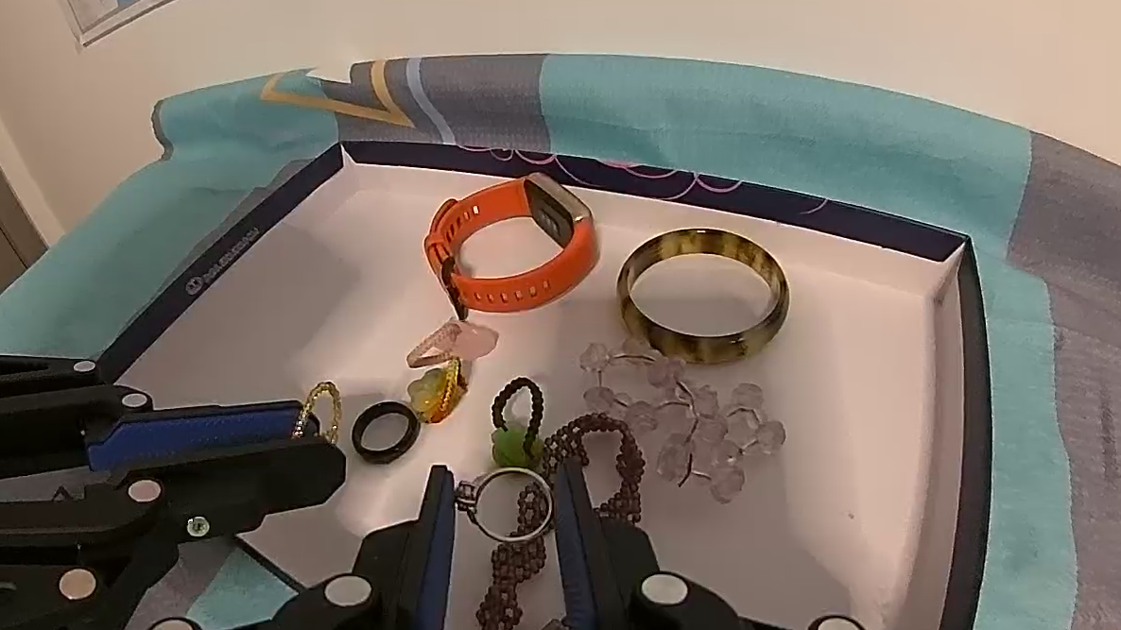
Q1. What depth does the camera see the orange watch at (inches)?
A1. 9.0 inches

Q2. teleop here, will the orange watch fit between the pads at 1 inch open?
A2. no

